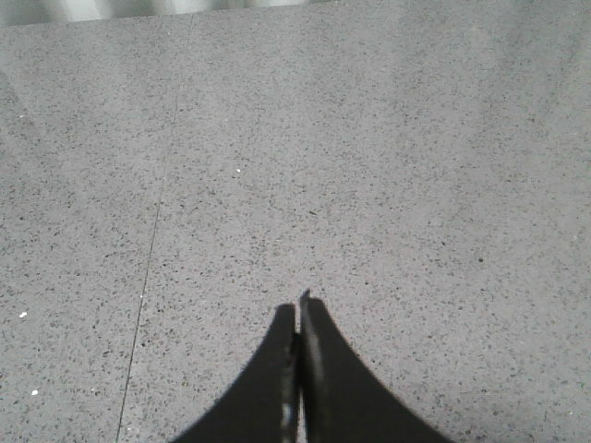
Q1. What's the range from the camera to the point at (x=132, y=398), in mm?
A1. 271 mm

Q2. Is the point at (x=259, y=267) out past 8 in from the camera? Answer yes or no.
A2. Yes

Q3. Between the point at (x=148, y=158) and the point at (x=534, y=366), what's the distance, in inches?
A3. 13.3 in

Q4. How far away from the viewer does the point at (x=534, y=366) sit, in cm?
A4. 27.5 cm

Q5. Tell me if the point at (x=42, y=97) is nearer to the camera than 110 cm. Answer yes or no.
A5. Yes

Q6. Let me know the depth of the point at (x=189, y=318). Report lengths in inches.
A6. 12.0 in

